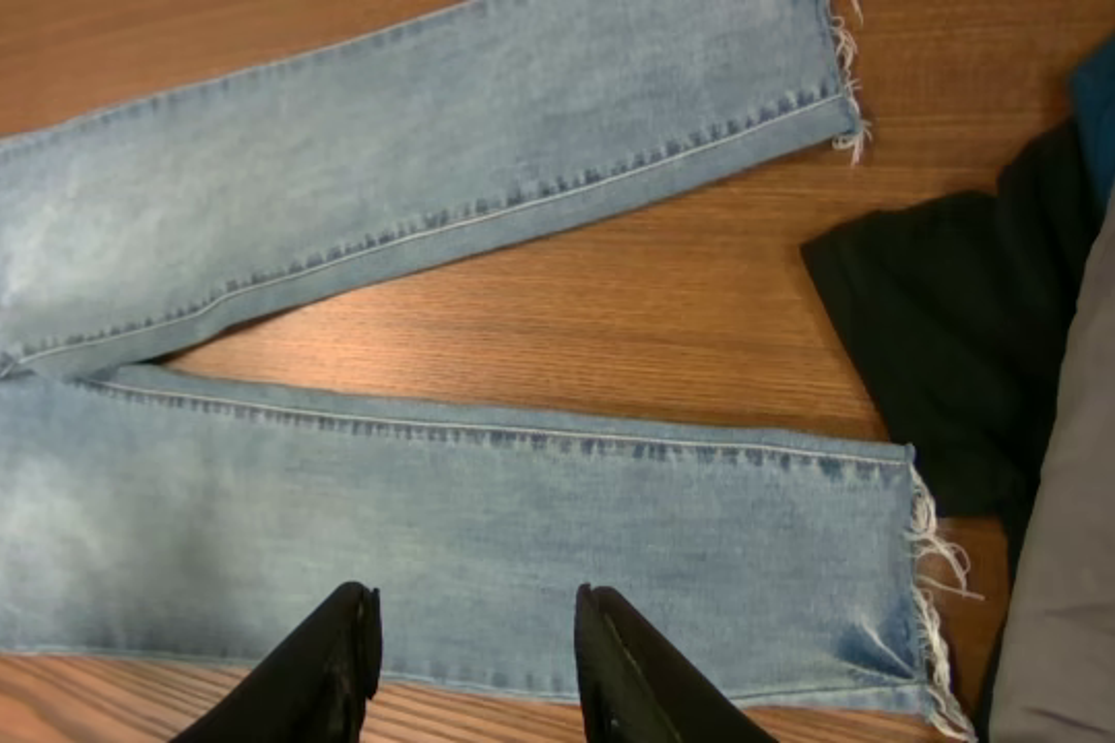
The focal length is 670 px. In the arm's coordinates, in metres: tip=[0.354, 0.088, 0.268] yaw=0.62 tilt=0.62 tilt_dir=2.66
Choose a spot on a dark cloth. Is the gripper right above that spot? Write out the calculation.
Dark cloth: at (1109, 75)
Spot straight below the gripper: (639, 494)
Offset right in the image ≈ 0.210 m
Offset up in the image ≈ 0.191 m
Image right, in the arm's axes = (cos(yaw), sin(yaw)) = (cos(0.62), sin(0.62)) = (0.814, 0.581)
Image up, in the arm's axes = (-sin(yaw), cos(yaw)) = (-0.581, 0.814)
Move = offset right × image right + offset up × image up = 0.210 × (0.814, 0.581) + 0.191 × (-0.581, 0.814) = (0.060, 0.277) m
New position = tip + move = (0.354, 0.088) + (0.060, 0.277) = (0.414, 0.365) m
Distance to move = √(0.060² + 0.277²) = 0.283 m
Lined up (within 0.02 m)? 0.283 ≥ 0.02, so no
